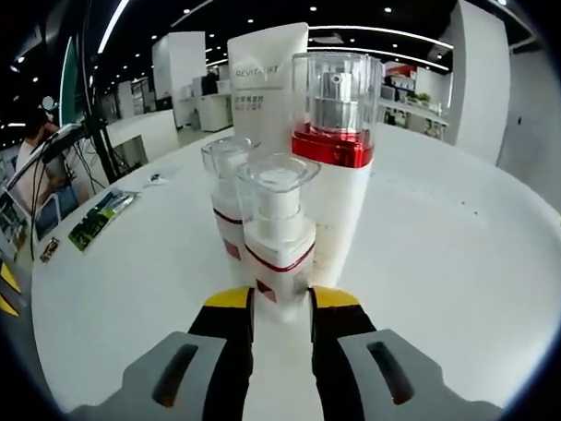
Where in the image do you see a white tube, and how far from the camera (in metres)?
[266,87], 0.089 metres

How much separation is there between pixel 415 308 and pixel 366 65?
0.619ft

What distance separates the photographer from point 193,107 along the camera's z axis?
138.63 inches

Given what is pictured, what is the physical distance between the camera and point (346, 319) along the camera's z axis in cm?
7.4

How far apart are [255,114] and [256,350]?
0.160m

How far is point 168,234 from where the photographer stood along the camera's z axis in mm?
218

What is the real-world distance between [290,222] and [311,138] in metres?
0.037

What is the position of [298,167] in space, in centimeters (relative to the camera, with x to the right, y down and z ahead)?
(0.8, -1.8, 8.2)

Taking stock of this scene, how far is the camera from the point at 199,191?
11.54 inches

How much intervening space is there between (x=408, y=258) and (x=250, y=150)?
19.4 cm

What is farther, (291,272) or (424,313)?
(424,313)

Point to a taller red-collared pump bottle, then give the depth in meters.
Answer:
[340, 161], 0.077 meters

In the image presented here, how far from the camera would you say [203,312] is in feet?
0.259

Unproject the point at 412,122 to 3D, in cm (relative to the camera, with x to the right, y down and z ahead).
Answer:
(299.8, -195.9, 333.3)

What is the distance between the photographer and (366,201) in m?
0.260

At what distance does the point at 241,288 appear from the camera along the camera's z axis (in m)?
0.105

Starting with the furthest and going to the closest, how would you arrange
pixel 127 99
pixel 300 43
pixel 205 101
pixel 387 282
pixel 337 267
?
pixel 127 99
pixel 205 101
pixel 387 282
pixel 337 267
pixel 300 43

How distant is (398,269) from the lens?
16.8 centimetres

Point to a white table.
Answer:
(464, 262)

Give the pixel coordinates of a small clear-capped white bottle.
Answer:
(278,230)

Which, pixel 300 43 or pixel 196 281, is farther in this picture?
pixel 196 281
